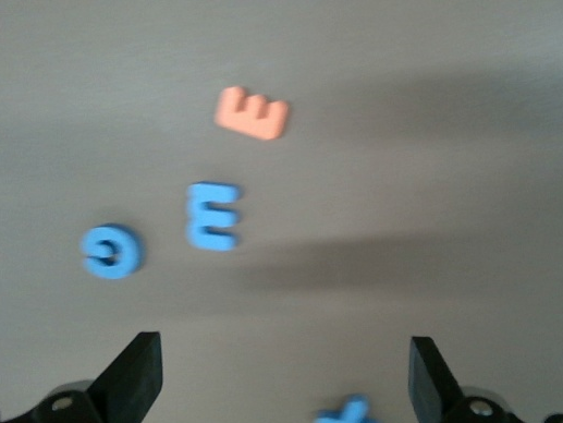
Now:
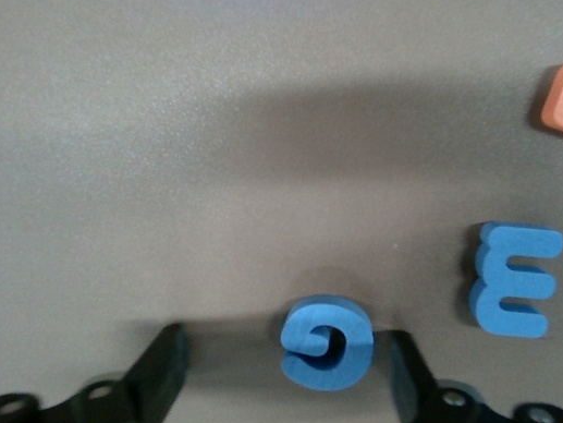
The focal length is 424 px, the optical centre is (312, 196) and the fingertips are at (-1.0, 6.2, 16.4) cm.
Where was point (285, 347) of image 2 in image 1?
[82, 253]
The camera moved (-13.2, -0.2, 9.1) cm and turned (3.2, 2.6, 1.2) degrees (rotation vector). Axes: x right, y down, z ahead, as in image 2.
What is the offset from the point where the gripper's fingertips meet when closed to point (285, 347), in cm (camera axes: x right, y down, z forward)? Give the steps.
Same point in image 1: (82, 253)
Lens distortion: small
Corrected for the turn = (82, 253) rotated by (-3.2, -2.6, -1.2) degrees = (56, 284)
Disparity in x = 56 - 285 = -229 px
Pixels from centre = 56 - 312 = -256 px
Depth = (focal length * move right - pixels from centre * move ahead) / disparity = (424 * (-13.2) - (-256) * 9.1) / (-229) = (-5596.8 - (-2329.6)) / (-229) = -3267.2 / (-229) = 14.3 cm
Right of the camera = (x - centre x) * depth / focal length = (285 - 312) * 14.3 / 424 = -0.9 cm
Down from the camera = (y - centre y) * depth / focal length = (347 - 196) * 14.3 / 424 = 5.1 cm
Offset = (right, down, depth) - fingertips = (-0.9, 5.1, 14.3) - (-1.0, 6.2, 16.4) = (0.1, -1.1, -2.1) cm
If I closed now, would that point be between the fingertips? maybe
